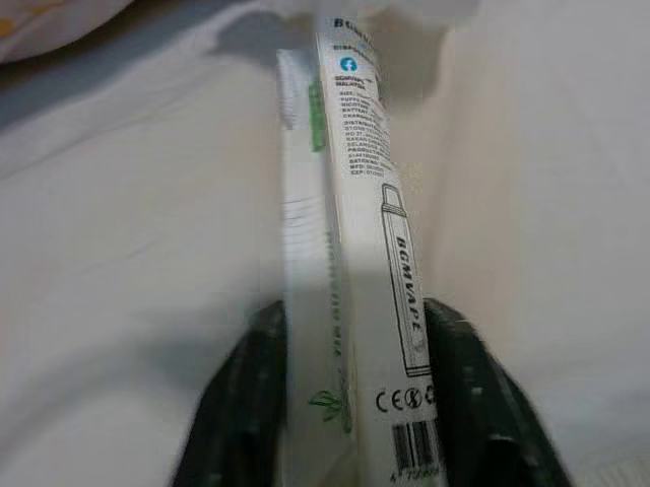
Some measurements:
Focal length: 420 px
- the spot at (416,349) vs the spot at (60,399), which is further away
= spot at (60,399)
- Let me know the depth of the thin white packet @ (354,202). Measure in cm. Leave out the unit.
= 10.1
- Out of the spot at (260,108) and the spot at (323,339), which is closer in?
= spot at (323,339)
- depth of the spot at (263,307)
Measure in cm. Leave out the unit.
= 10.4
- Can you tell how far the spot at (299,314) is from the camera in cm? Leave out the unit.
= 9.9
